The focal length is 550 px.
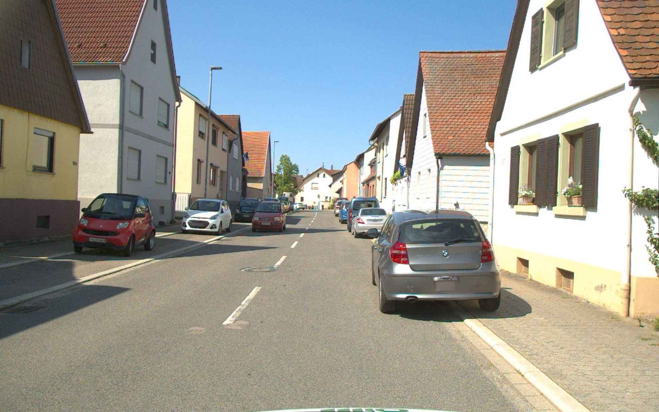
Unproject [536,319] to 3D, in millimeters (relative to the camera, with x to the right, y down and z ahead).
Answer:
(2695, 1486, 7400)

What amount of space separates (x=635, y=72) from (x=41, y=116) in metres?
15.7

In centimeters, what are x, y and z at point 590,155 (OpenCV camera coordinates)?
(420, -74, 913)

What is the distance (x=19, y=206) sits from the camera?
15.5 m

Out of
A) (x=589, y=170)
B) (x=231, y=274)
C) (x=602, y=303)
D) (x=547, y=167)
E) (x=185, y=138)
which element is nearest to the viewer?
(x=602, y=303)

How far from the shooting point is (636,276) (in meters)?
7.66

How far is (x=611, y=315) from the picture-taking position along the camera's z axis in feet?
25.0

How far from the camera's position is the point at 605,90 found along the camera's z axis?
8724mm

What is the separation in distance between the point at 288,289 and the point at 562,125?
587cm

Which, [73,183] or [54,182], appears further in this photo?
[73,183]

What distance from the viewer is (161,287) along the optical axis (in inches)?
395

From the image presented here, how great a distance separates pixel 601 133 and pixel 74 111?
53.5 feet

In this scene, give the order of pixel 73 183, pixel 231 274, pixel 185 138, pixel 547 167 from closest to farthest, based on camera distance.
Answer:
pixel 547 167 < pixel 231 274 < pixel 73 183 < pixel 185 138

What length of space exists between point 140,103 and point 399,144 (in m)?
15.7

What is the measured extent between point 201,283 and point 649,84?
801 centimetres

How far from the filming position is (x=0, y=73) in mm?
14598

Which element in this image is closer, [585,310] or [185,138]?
[585,310]

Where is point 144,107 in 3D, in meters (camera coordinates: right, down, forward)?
(-8.76, -4.16, 25.46)

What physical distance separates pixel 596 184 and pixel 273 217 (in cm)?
2106

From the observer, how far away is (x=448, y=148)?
20.9 meters

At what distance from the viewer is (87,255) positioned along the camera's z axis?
14339 mm

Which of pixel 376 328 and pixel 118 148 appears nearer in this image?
pixel 376 328

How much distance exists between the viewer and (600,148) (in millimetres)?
8809
